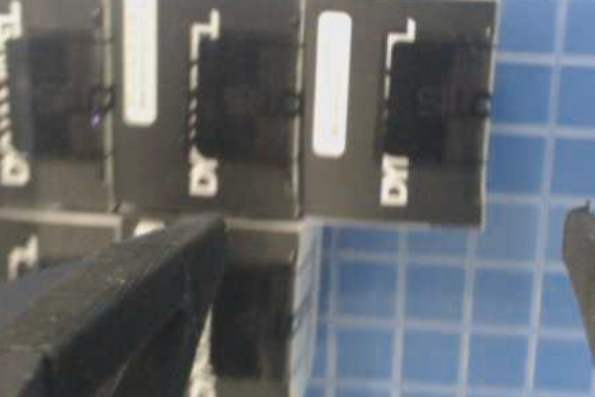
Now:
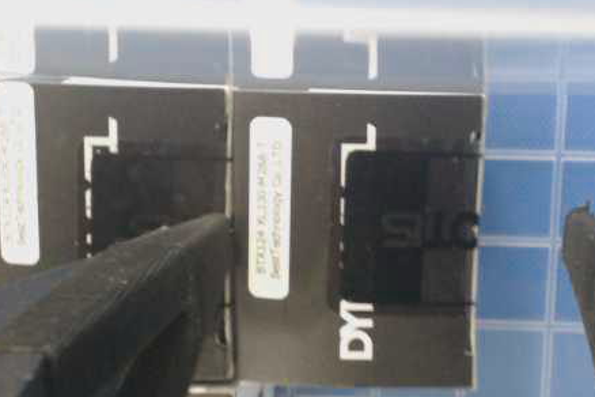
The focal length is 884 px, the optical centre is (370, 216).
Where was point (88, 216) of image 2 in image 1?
[194, 87]
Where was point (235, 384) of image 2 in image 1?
[301, 220]
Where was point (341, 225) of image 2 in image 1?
[386, 98]
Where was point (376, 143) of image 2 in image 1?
[415, 34]
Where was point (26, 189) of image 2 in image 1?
[147, 65]
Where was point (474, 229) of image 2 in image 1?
[487, 104]
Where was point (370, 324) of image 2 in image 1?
[405, 176]
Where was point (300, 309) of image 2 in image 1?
[352, 164]
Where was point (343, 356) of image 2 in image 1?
[383, 200]
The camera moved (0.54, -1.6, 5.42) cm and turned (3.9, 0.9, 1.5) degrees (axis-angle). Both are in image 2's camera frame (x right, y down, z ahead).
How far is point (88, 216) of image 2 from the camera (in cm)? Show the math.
Match in image 1: (194, 87)
Lens distortion: small
Without the rotation = (194, 87) rotated by (-3.9, -0.9, -1.5) degrees = (178, 152)
Disparity in x = 178 - 88 = 90 px
Pixels from centre = 178 - 370 = -192 px
Depth = (focal length * move right - pixels from centre * move ahead) / disparity = (884 * 0.54 - (-192) * 5.42) / 90 = (477.36 - (-1040.64)) / 90 = 1518 / 90 = 16.9 cm
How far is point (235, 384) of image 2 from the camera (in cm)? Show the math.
Match in image 1: (301, 220)
Lens distortion: small
Without the rotation = (301, 220) rotated by (-3.9, -0.9, -1.5) degrees = (288, 282)
Disparity in y = 282 - 384 = -102 px
Pixels from centre = 282 - 216 = 66 px
Depth = (focal length * move down - pixels from centre * move ahead) / disparity = (884 * (-1.6) - 66 * 5.42) / (-102) = (-1414.4 - 357.72) / (-102) = -1772.12 / (-102) = 17.4 cm
